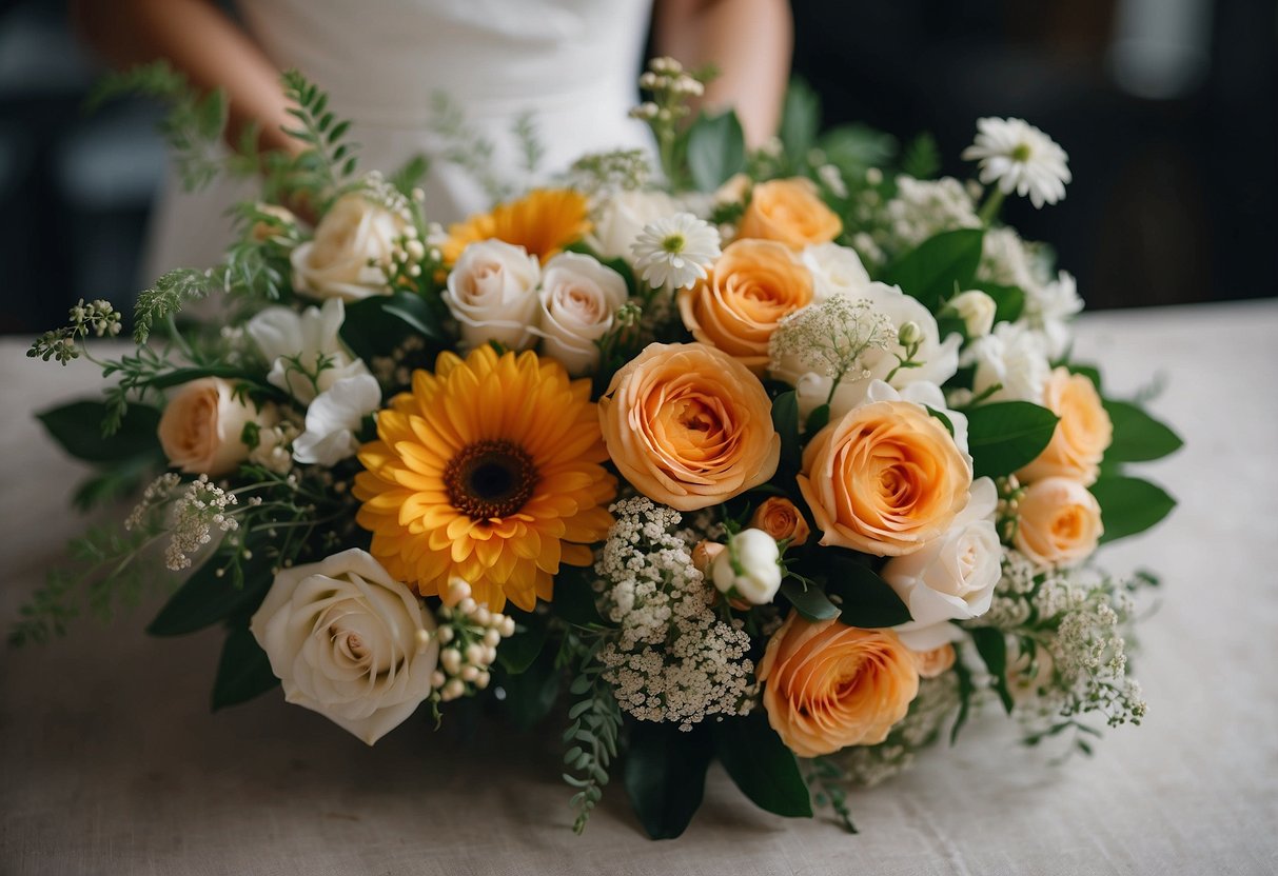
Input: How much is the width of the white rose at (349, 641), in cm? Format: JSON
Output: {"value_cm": 6.9}
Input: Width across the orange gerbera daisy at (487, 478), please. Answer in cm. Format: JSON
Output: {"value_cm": 10.2}
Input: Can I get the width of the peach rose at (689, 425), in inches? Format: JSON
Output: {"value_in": 2.6}
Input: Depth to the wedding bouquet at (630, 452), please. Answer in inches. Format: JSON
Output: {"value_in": 23.4}
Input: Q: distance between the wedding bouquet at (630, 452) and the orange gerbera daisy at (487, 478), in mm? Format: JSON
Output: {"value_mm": 63}
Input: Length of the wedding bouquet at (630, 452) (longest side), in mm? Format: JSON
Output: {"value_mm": 426}
